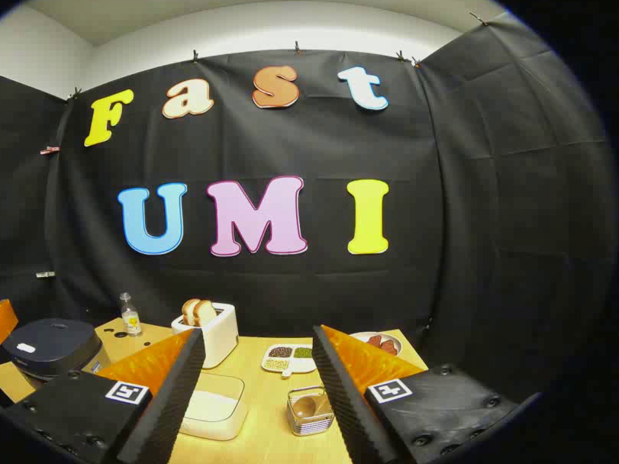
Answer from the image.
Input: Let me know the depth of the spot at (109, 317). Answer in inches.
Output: 30.3
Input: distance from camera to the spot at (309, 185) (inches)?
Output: 34.2
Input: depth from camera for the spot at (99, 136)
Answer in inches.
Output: 28.1
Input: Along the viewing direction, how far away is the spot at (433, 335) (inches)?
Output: 34.9
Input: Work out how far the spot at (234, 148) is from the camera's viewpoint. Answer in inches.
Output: 32.9
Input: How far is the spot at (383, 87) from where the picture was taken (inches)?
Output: 35.9
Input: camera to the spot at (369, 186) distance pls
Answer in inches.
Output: 35.1
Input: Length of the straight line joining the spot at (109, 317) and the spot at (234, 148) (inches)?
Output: 40.6
